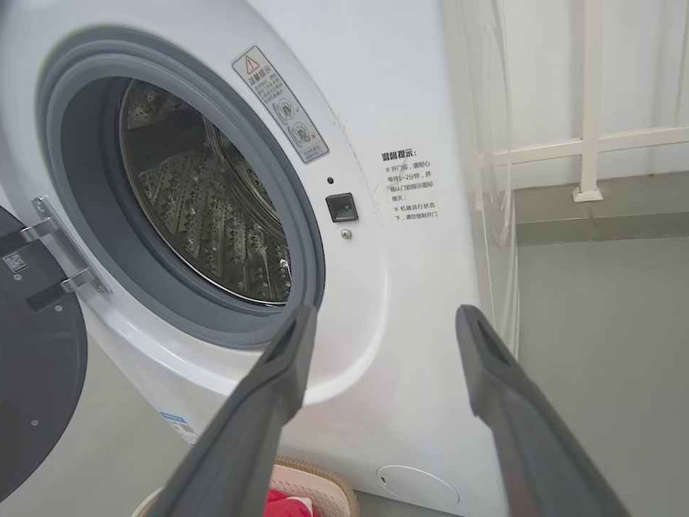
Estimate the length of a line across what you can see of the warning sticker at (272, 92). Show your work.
True size ≈ 8.1 cm
Edge pixels: (243, 54), (320, 155)
Apparent size = √((320 - 243)² + (155 - 54)²) = 127 px
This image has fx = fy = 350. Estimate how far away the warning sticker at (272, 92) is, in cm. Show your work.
Distance from the camera = focal length · true size / apparent size = 350 · 8.1 / 127 = 22.3 cm
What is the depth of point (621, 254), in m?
0.814
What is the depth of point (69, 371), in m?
0.432
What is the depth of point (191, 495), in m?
0.053
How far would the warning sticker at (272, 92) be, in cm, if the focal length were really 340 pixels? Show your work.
Distance from the camera = focal length · true size / apparent size = 340 · 8.1 / 127 = 21.7 cm
